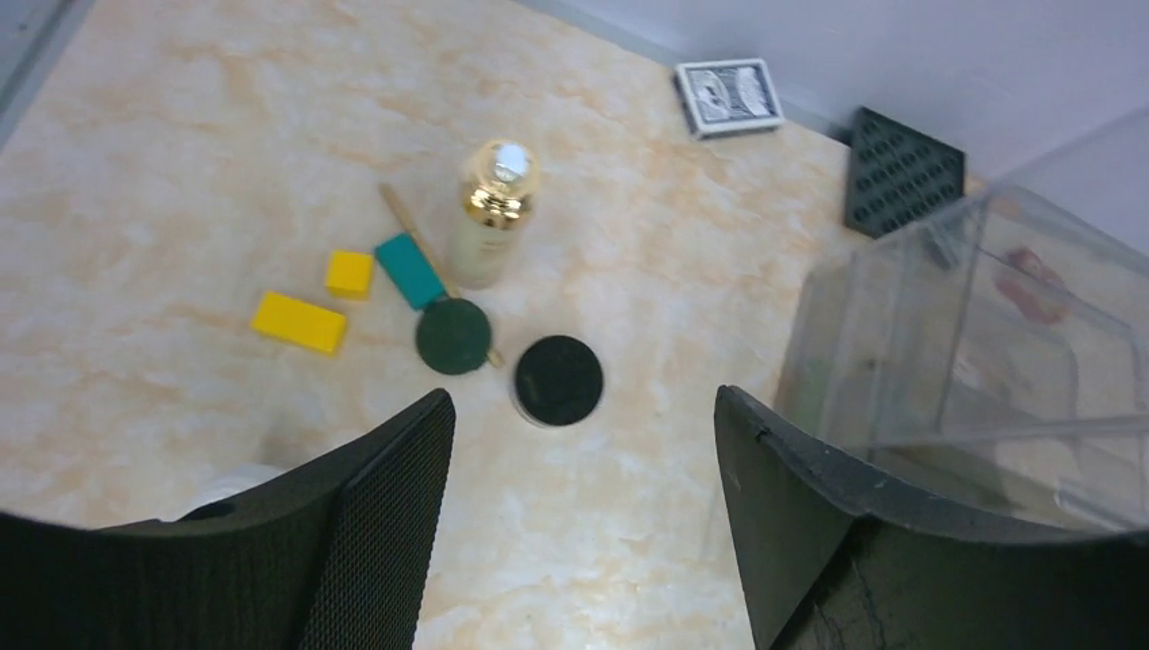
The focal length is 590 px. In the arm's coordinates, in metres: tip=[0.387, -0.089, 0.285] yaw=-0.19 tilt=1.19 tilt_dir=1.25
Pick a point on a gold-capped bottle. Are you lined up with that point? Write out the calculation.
Gold-capped bottle: pixel (500, 169)
Going straight down, the gripper lands at: (463, 467)
Gap right in the image ≈ -0.008 m, ignoring height (the point only appears right of the landing spot because of the viewpoint)
Gap up in the image ≈ 0.132 m
Image right, in the arm's axes = (cos(yaw), sin(yaw)) = (cos(-0.19), sin(-0.19)) = (0.982, -0.189)
Image up, in the arm's axes = (-sin(yaw), cos(yaw)) = (0.189, 0.982)
Move = gap right × image right + gap up × image up = -0.008 × (0.982, -0.189) + 0.132 × (0.189, 0.982) = (0.017, 0.131) m
New position = tip + move = (0.387, -0.089) + (0.017, 0.131) = (0.404, 0.042) m
Distance to move = √(0.017² + 0.131²) = 0.132 m
Lined up (within 0.02 m)? 0.132 ≥ 0.02, so no
